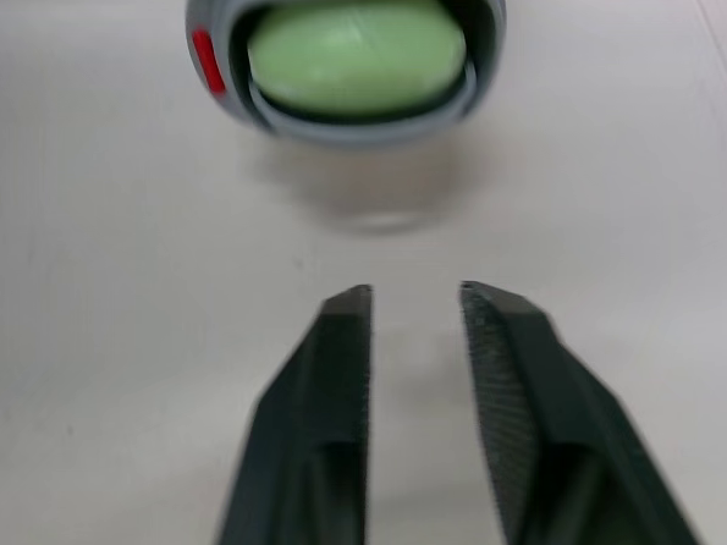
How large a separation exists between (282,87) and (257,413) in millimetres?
63

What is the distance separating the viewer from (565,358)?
68 millimetres

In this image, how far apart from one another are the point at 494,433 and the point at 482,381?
0.033 ft

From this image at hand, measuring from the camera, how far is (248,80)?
10.2cm

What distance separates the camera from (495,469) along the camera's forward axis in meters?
0.079

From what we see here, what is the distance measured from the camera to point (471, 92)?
104 mm

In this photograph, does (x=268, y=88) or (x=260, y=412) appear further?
(x=268, y=88)

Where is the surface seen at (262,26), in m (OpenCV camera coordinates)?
(-0.020, -0.049, 0.094)

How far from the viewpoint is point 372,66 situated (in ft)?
0.303

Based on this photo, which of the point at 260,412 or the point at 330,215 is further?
the point at 330,215

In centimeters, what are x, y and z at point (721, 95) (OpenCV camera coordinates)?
(13.5, -6.7, 17.5)

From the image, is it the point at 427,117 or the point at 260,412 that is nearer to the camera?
the point at 260,412

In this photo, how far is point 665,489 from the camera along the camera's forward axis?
0.198 ft

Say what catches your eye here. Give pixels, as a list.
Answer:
- green soap bar [352, 58]

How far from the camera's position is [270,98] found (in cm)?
10.1

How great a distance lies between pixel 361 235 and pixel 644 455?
91mm

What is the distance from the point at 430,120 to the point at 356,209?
4.5cm

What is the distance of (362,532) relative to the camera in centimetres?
7.0
